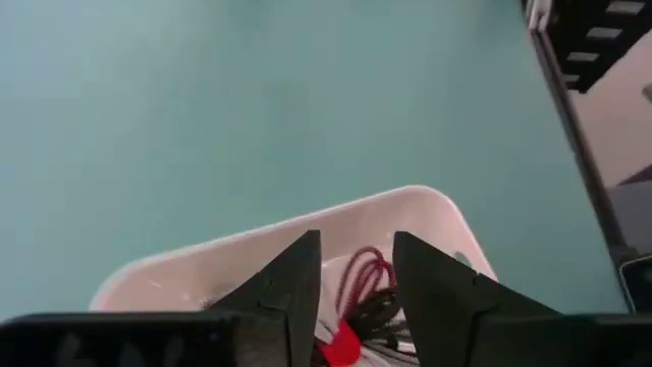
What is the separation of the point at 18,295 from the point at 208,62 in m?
0.27

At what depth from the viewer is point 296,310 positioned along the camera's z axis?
2.49 inches

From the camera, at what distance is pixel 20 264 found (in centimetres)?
25.7

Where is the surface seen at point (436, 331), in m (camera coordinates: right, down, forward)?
(0.024, 0.033, 0.074)

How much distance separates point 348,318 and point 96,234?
0.703 feet

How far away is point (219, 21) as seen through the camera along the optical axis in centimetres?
39.3

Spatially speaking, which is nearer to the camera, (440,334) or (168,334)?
(168,334)

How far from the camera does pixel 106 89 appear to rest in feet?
1.09

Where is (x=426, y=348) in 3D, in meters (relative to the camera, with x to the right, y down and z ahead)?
(0.024, 0.039, 0.080)

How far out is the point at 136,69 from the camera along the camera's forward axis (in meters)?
0.35

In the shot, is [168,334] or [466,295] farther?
[466,295]

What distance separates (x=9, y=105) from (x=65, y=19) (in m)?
0.13

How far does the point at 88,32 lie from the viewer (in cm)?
37.3

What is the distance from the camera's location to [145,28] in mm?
382

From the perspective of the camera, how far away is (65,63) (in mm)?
346

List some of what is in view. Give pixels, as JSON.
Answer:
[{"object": "magenta-red cable", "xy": [367, 280]}]

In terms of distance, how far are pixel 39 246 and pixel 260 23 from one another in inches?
12.49

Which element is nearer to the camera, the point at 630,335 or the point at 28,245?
the point at 630,335
